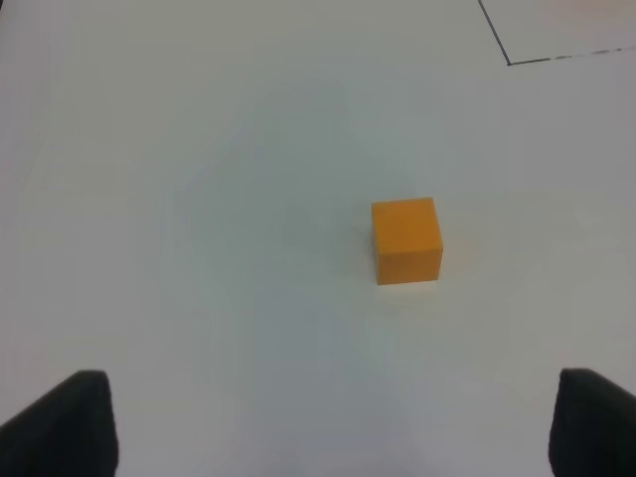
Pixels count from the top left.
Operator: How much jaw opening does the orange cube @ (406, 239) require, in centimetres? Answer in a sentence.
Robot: That'd be about 4cm.
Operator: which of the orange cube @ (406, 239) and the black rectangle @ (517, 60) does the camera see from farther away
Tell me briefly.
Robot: The black rectangle, by depth.
